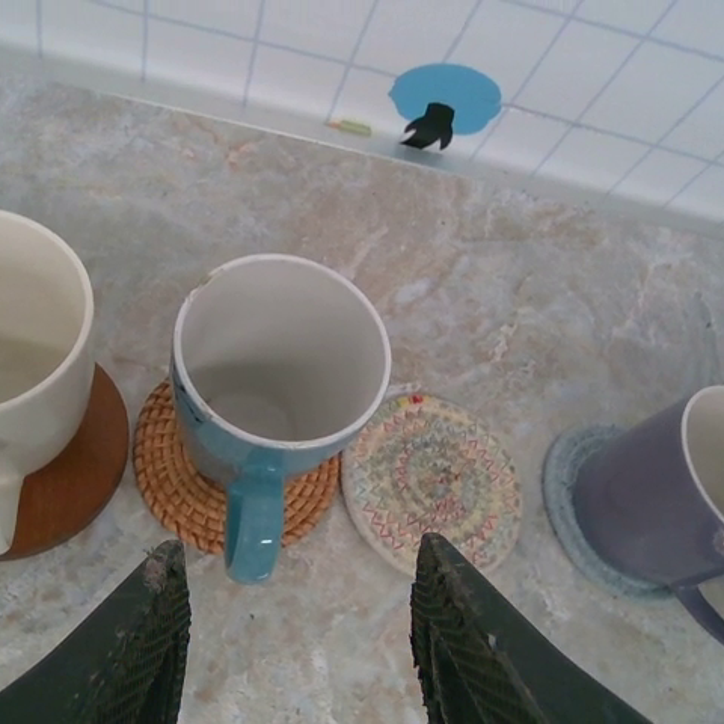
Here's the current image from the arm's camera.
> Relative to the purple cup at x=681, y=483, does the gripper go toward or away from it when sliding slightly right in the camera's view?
Toward.
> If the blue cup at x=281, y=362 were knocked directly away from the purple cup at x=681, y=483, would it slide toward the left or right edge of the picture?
Left.
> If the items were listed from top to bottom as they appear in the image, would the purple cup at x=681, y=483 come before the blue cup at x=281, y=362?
No.
